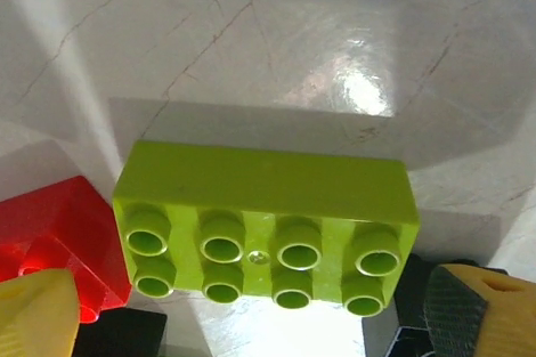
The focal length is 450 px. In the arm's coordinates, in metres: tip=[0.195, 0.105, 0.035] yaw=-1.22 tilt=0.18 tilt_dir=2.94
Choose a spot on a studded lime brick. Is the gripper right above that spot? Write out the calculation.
Studded lime brick: at (268, 229)
Going straight down, the gripper lands at: (256, 257)
Offset right in the image: about 0.002 m
Offset up in the image: about 0.010 m
Image right, in the arm's axes = (cos(yaw), sin(yaw)) = (cos(-1.22), sin(-1.22)) = (0.344, -0.939)
Image up, in the arm's axes = (-sin(yaw), cos(yaw)) = (0.939, 0.344)
Move = offset right * image right + offset up * image up = 0.002 * (0.344, -0.939) + 0.010 * (0.939, 0.344) = (0.010, 0.002) m
Goal = tip + move = (0.195, 0.105) + (0.010, 0.002) = (0.205, 0.107) m
Distance to move = sqrt(0.010^2 + 0.002^2) = 0.010 m
Lined up (within 0.02 m)? 0.010 < 0.02, so yes
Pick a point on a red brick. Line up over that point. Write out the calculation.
Red brick: at (1, 259)
Going straight down, the gripper lands at: (256, 257)
Offset right in the image: about -0.062 m
Offset up in the image: about -0.006 m
Image right, in the arm's axes = (cos(yaw), sin(yaw)) = (cos(-1.22), sin(-1.22)) = (0.344, -0.939)
Image up, in the arm's axes = (-sin(yaw), cos(yaw)) = (0.939, 0.344)
Move = offset right * image right + offset up * image up = -0.062 * (0.344, -0.939) + (-0.006) * (0.939, 0.344) = (-0.027, 0.056) m
Goal = tip + move = (0.195, 0.105) + (-0.027, 0.056) = (0.168, 0.161) m
Distance to move = sqrt((-0.027)^2 + 0.056^2) = 0.062 m
Lined up already (within 0.02 m)? 0.062 >= 0.02, so no
